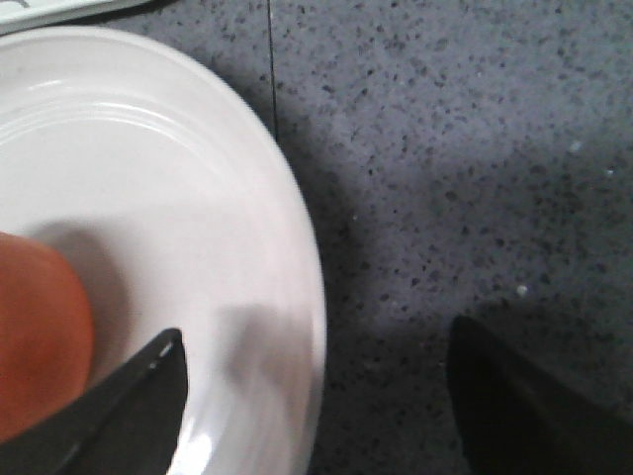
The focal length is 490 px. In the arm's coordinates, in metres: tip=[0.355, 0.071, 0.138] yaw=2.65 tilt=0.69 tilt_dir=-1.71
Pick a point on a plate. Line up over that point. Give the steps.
Plate: at (139, 167)
Where the gripper would land: (325, 359)
Offset right in the picture: about -0.066 m
Offset up in the picture: about 0.062 m
Picture right, in the arm's axes = (cos(yaw), sin(yaw)) = (cos(2.65), sin(2.65)) = (-0.882, 0.472)
Picture up, in the arm's axes = (-sin(yaw), cos(yaw)) = (-0.472, -0.882)
Move = offset right * picture right + offset up * picture up = -0.066 * (-0.882, 0.472) + 0.062 * (-0.472, -0.882) = (0.029, -0.086) m
New position = tip + move = (0.355, 0.071) + (0.029, -0.086) = (0.384, -0.015) m
Distance to move = sqrt(0.029^2 + (-0.086)^2) = 0.091 m
Lined up before moving (within 0.02 m)? 0.091 >= 0.02, so no
